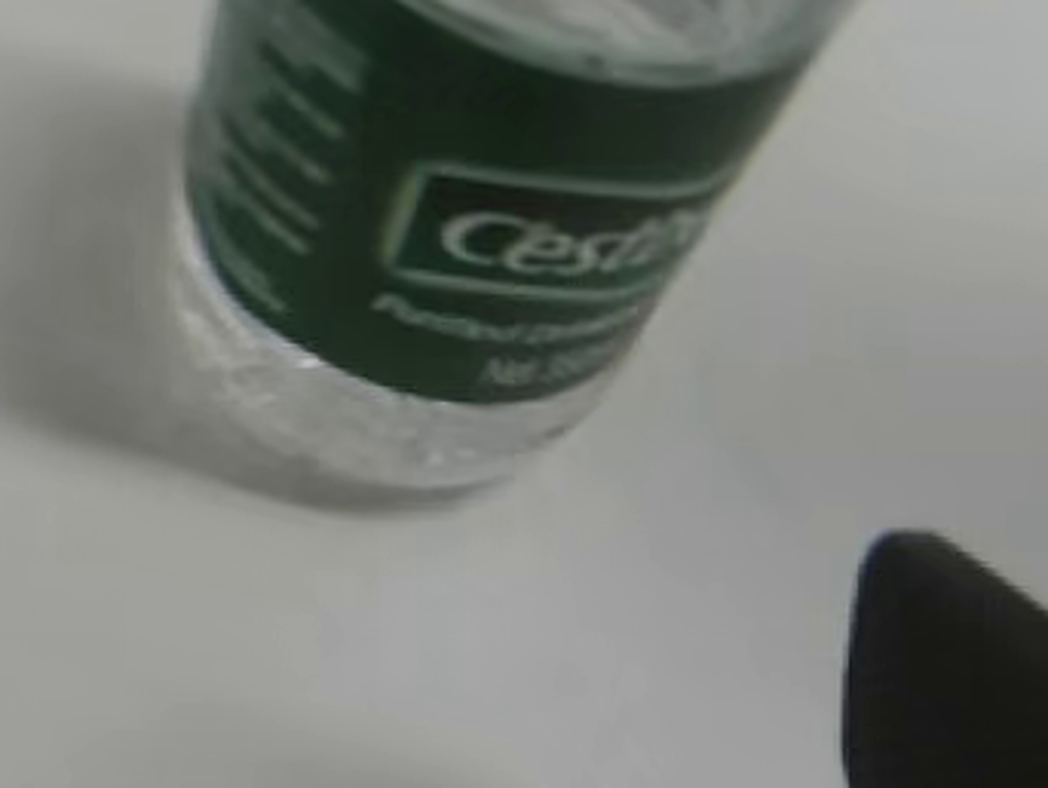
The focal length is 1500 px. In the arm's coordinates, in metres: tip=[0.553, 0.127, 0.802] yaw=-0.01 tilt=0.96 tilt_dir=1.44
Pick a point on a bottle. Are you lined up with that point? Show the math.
Bottle: pixel (553, 44)
Where the gripper would land if lowered vertically: (276, 778)
Gap right in the image ≈ 0.010 m
Gap up in the image ≈ 0.038 m
Image right, in the arm's axes = (cos(yaw), sin(yaw)) = (cos(-0.01), sin(-0.01)) = (1.000, -0.010)
Image up, in the arm's axes = (-sin(yaw), cos(yaw)) = (0.010, 1.000)
Move = gap right · image right + gap up · image up = 0.010 · (1.000, -0.010) + 0.038 · (0.010, 1.000) = (0.010, 0.038) m
New position = tip + move = (0.553, 0.127) + (0.010, 0.038) = (0.563, 0.165) m
Length of the move = √(0.010² + 0.038²) = 0.039 m
Lined up (within 0.02 m)? 0.039 ≥ 0.02, so no
